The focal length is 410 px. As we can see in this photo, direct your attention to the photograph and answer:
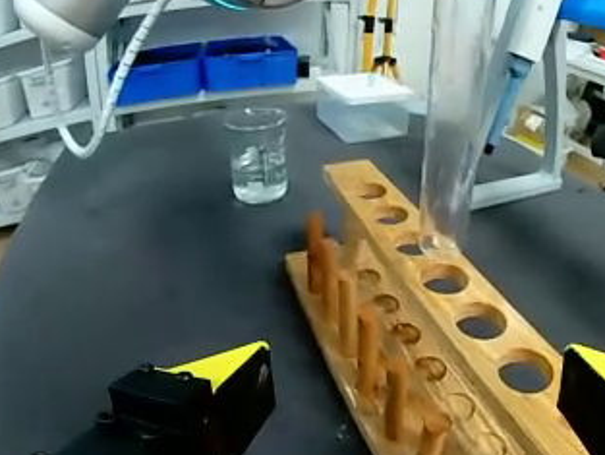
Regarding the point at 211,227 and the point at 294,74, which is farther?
the point at 294,74

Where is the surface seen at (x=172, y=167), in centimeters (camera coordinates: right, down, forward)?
(-17.1, -7.3, 50.9)

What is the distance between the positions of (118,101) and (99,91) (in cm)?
12.0

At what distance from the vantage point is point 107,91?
158.9cm

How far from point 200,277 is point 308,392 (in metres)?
0.139

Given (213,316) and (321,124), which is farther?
(321,124)

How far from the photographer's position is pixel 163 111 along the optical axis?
2.001m

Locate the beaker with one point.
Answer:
(256, 155)

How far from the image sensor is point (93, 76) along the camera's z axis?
1.542 m

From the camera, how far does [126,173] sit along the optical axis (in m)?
0.506

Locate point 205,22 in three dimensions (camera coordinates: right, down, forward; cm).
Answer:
(-59.8, -109.0, 201.9)

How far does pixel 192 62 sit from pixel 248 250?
4.776 ft

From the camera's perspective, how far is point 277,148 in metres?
0.396

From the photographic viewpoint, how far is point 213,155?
0.530 meters

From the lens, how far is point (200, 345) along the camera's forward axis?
0.266 metres

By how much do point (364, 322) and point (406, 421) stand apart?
6.3cm

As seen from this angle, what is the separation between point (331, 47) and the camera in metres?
2.152

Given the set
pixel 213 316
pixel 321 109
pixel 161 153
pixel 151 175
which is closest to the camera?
pixel 213 316
